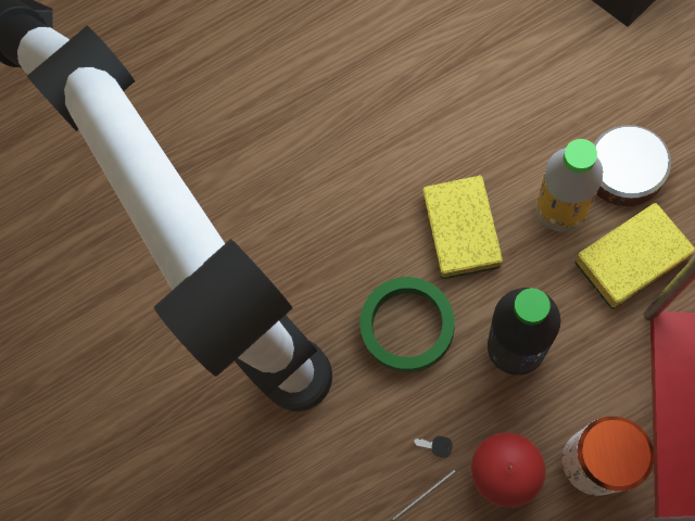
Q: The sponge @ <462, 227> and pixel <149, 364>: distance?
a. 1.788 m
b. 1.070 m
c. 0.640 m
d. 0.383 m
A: d
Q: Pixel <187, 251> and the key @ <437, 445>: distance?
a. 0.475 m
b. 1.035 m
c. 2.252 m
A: a
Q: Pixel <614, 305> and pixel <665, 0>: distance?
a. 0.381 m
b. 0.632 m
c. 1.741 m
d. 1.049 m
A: a
